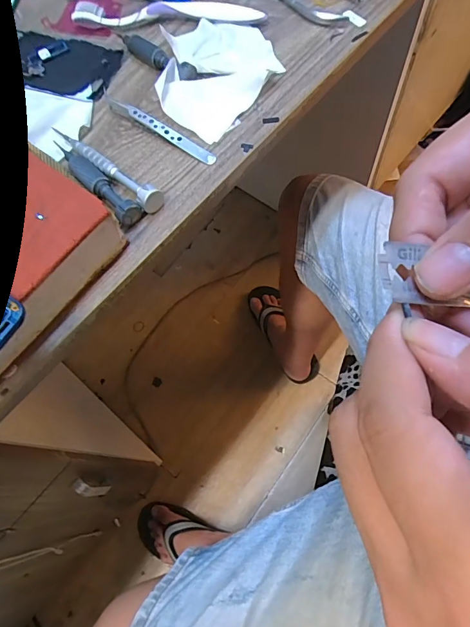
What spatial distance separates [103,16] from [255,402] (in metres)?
0.825

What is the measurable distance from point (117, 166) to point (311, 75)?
178 mm

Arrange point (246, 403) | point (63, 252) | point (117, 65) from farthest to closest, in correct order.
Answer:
point (246, 403), point (117, 65), point (63, 252)

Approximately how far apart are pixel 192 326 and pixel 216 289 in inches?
5.00

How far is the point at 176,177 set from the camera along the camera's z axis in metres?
0.305

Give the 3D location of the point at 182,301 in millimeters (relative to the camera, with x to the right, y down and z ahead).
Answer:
(-147, -33, 1112)

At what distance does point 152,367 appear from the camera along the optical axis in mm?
1035

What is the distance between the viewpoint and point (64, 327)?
265mm

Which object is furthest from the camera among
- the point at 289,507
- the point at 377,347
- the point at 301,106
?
the point at 289,507

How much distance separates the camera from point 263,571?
361mm

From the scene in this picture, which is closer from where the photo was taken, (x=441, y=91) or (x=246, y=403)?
(x=246, y=403)

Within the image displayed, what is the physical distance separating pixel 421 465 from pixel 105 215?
0.224 metres

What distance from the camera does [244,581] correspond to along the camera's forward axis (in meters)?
0.360

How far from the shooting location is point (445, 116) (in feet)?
4.015

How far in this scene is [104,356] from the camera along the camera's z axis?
40.38 inches

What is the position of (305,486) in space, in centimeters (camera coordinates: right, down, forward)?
(16.0, 39.2, 89.9)

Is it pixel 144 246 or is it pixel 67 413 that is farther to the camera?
pixel 67 413

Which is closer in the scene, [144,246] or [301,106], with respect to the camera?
[144,246]

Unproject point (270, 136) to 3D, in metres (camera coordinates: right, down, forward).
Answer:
(0.029, -0.141, 0.317)

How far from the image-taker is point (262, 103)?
32.6 centimetres

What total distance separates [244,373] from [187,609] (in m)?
0.686

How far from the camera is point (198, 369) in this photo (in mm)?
1036

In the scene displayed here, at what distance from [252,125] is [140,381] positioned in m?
0.814
